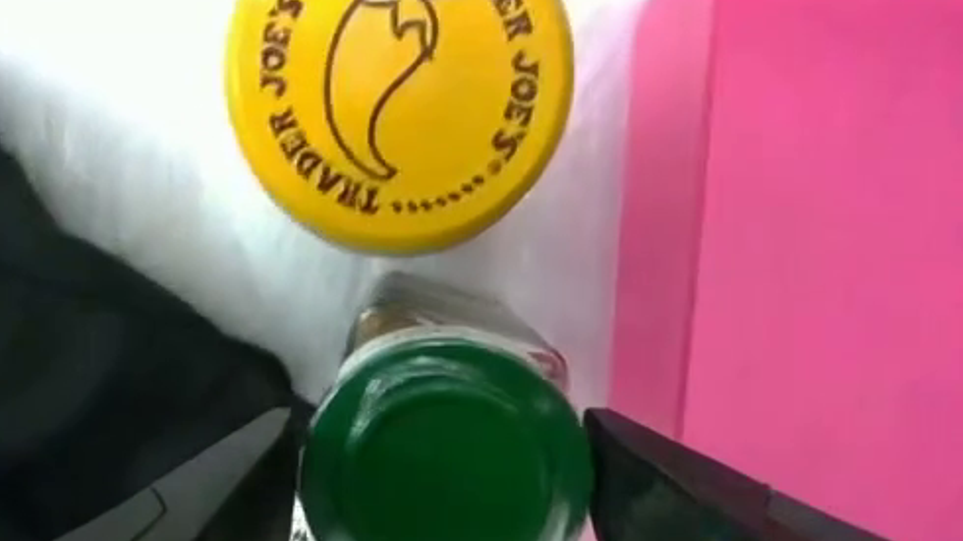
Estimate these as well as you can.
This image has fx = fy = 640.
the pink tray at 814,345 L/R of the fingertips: right
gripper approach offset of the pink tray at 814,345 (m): 0.103
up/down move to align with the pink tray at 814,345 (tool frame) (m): 0.022 down
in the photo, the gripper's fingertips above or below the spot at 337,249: below
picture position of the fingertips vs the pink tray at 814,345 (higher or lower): lower
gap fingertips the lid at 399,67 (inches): 2.4
